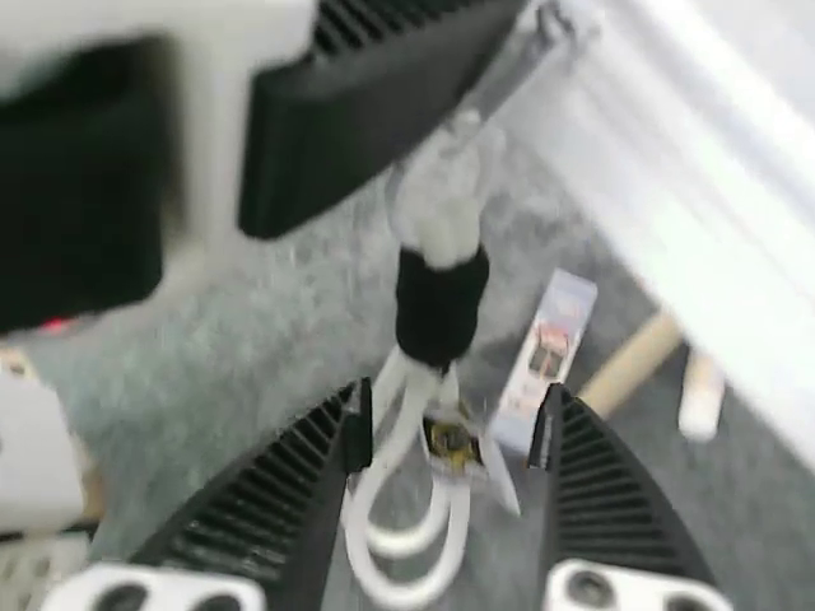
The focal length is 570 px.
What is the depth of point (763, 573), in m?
0.168
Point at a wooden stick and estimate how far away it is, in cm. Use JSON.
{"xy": [634, 362], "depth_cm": 19.0}
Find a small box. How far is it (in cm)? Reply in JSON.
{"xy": [544, 344], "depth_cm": 18.4}
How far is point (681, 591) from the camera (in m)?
0.073
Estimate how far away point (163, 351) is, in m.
0.201
